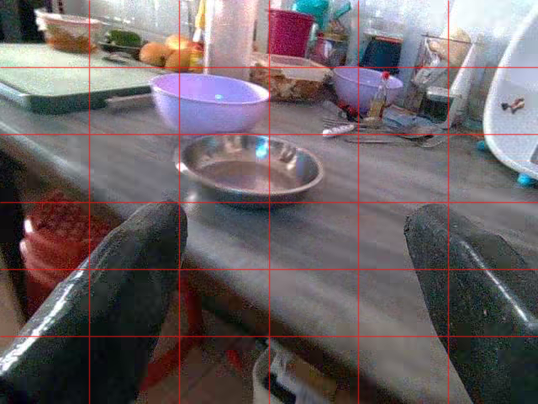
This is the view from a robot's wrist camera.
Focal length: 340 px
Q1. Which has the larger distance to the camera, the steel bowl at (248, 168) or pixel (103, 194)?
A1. The steel bowl at (248, 168)

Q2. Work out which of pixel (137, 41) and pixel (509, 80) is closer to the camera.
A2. Pixel (509, 80)

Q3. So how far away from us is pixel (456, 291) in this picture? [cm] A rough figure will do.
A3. 7 centimeters

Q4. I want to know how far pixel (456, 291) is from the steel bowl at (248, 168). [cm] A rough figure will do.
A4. 27 centimeters

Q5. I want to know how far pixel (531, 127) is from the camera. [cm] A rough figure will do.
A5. 43 centimeters

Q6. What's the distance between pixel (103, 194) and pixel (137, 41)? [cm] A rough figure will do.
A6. 69 centimeters

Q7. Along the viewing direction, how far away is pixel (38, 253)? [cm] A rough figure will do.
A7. 62 centimeters

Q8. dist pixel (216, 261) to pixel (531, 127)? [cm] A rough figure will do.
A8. 44 centimeters

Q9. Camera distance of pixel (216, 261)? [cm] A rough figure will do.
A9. 23 centimeters

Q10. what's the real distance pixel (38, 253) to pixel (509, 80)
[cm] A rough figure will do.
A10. 81 centimeters

